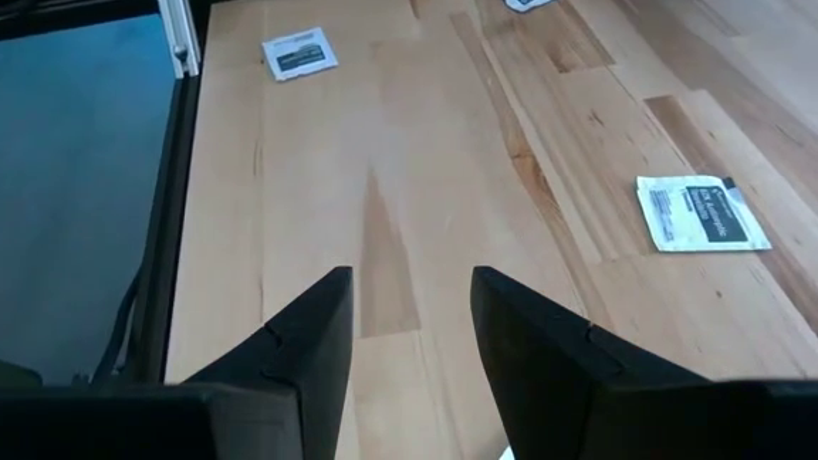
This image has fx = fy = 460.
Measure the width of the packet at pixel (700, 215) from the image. 6 centimeters
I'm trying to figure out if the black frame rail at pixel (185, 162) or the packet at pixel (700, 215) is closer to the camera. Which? the packet
